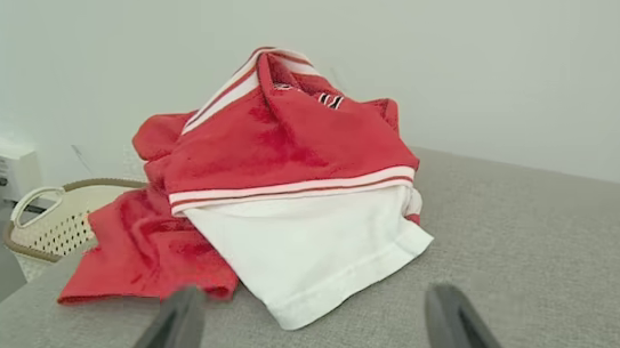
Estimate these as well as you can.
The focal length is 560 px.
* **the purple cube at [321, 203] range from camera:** not in this picture
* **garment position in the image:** [271, 184]
